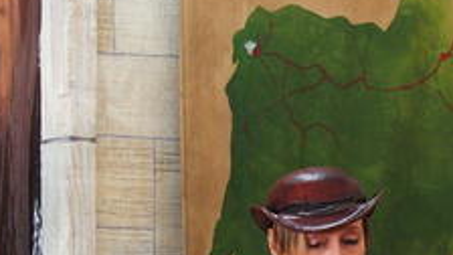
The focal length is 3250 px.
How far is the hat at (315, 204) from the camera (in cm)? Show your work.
Opposite edges: (252, 209), (378, 199)
True size ~ 21.4 cm
Apparent size = sqrt((378 - 252)**2 + (209 - 199)**2) = 126 px
Distance from the camera = focal length * true size / apparent size = 3250 * 21.4 / 126 = 552.0 cm
